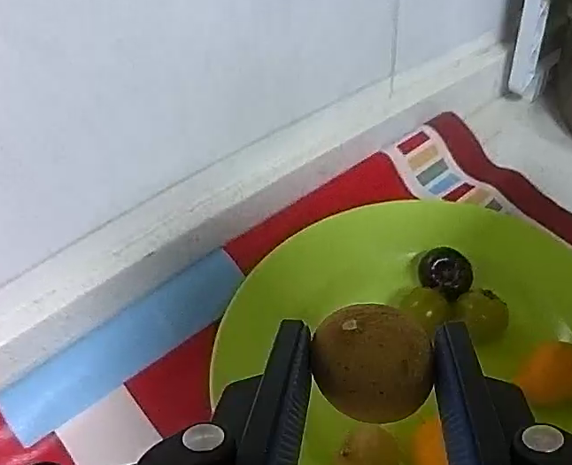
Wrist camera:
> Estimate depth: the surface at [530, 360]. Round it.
24 cm from the camera.
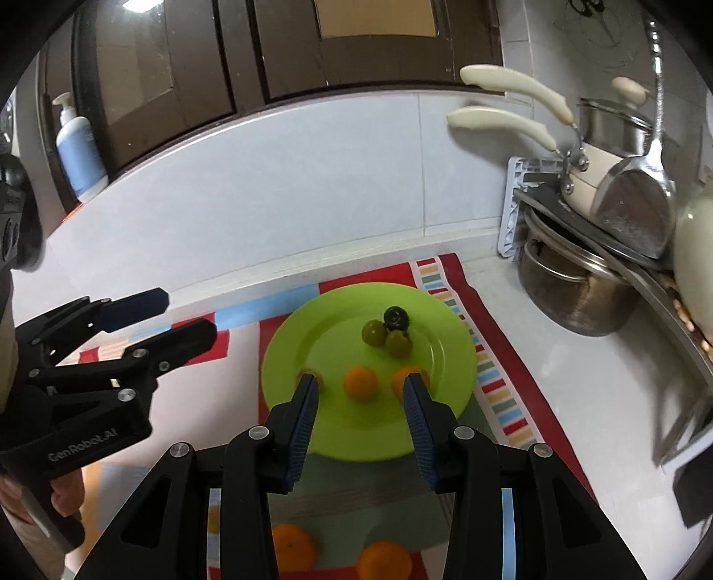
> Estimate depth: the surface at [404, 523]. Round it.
17 cm from the camera.
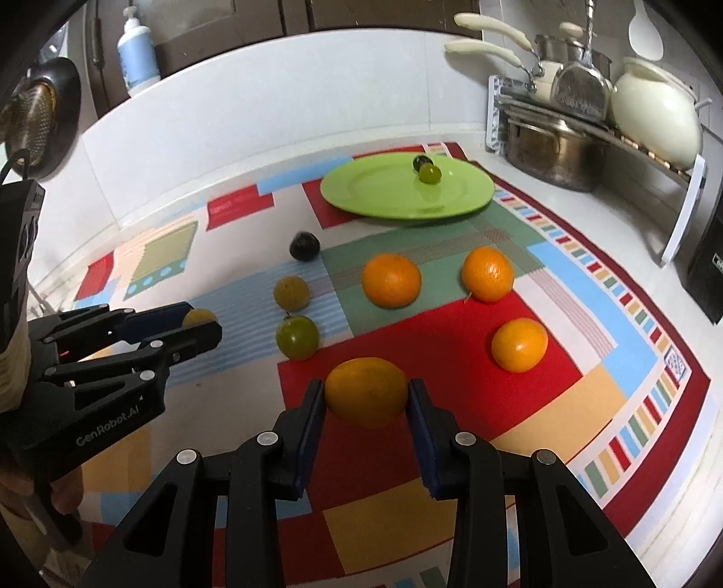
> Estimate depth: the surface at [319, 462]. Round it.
13 cm from the camera.
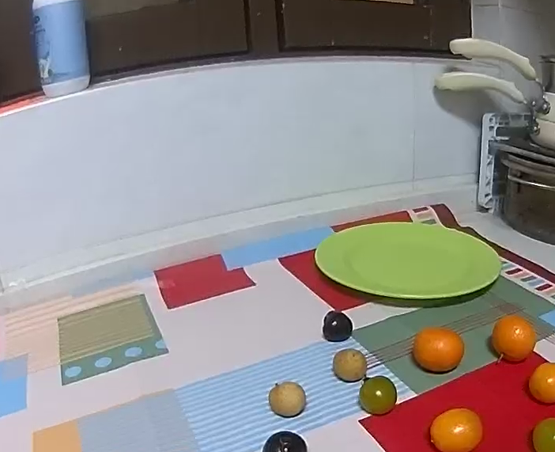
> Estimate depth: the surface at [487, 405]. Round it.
33 cm from the camera.
